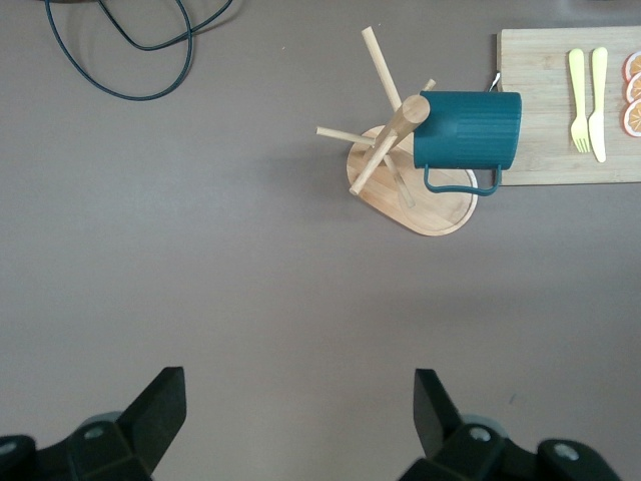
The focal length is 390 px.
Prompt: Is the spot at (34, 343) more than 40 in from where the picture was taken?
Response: No.

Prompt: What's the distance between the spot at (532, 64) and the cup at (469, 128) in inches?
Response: A string stretched from the spot at (532, 64) to the cup at (469, 128) would measure 13.7 in.

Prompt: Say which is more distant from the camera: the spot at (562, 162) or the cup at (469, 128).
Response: Between the spot at (562, 162) and the cup at (469, 128), the more distant from the lens is the spot at (562, 162).

